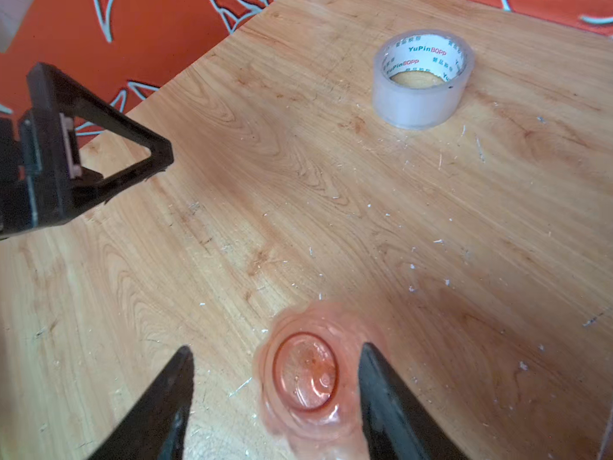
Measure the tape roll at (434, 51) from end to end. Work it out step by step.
Physical size ≈ 10.4 cm
Edges: (421, 129), (425, 30)
Size in pixels = sqrt((425 - 421)^2 + (129 - 30)^2) = 99 px
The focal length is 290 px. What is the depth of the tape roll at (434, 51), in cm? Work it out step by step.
Depth = focal length * physical size / size in pixels = 290 * 10.4 / 99 = 30.5 cm
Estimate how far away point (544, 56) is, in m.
0.319
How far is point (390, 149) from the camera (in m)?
0.306
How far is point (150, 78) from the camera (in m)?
0.501
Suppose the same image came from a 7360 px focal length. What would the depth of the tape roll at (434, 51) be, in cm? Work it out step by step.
Depth = focal length * physical size / size in pixels = 7360 * 10.4 / 99 = 773.2 cm
